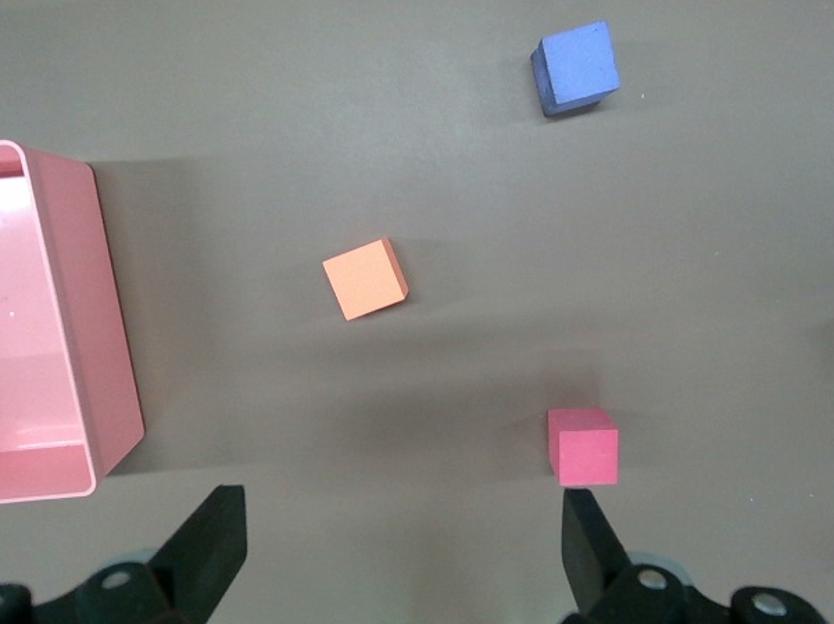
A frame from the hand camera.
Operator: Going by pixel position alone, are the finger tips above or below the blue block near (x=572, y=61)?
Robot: below
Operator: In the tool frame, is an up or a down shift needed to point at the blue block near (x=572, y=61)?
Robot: up
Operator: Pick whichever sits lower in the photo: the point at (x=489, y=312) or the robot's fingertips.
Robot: the robot's fingertips
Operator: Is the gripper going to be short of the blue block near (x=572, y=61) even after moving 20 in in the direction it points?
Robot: no
